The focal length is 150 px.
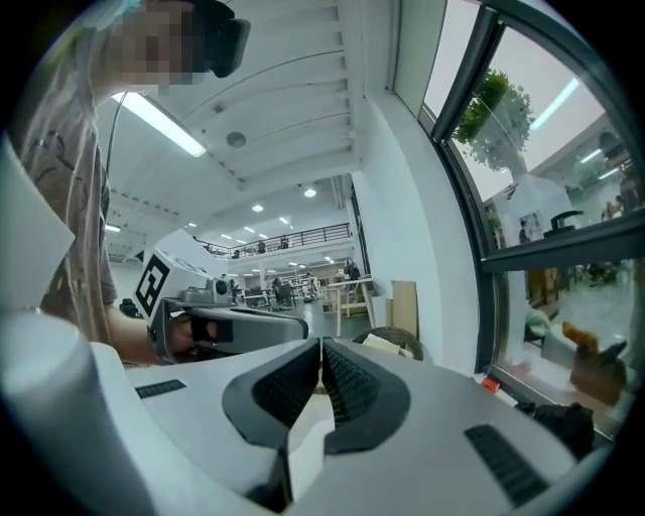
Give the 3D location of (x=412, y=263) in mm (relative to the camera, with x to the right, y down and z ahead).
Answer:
(642, 13, 987)

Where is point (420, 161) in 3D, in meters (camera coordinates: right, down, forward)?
(0.592, -0.604, 0.720)

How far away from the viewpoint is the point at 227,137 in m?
1.052

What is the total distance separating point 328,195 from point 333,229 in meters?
1.006

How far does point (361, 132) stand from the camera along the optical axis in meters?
1.409

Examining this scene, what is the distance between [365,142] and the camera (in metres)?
1.490

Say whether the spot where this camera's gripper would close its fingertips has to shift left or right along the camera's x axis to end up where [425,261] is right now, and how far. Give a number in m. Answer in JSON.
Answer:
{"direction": "right", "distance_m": 0.606}

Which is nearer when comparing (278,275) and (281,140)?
(281,140)

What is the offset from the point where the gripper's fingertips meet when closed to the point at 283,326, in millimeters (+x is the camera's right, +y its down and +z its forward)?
(-25, 0, 12)

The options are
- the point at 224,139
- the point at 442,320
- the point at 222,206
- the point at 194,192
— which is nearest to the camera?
the point at 442,320

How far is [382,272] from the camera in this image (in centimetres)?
204.6

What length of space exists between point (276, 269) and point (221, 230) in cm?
200.9

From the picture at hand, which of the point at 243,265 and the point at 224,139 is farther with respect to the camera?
the point at 243,265

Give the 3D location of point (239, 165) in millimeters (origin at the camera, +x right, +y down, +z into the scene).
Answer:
(-1211, -1399, 1825)

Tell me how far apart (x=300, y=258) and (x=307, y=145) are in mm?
2864

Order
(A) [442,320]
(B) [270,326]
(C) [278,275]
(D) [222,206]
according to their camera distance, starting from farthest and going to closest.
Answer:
(C) [278,275]
(D) [222,206]
(A) [442,320]
(B) [270,326]

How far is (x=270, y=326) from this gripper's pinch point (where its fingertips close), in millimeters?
37

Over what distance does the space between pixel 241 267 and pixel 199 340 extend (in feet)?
15.547

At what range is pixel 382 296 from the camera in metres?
1.848

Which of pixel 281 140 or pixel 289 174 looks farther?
pixel 289 174

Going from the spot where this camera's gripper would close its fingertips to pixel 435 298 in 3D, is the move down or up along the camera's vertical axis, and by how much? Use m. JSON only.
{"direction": "down", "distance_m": 0.150}

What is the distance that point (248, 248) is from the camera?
425.1 cm

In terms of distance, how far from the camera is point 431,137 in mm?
697

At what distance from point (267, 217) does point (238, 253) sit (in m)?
1.463

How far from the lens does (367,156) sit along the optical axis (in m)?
1.573

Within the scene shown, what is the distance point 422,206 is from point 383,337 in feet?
3.090

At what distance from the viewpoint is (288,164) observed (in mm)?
2062
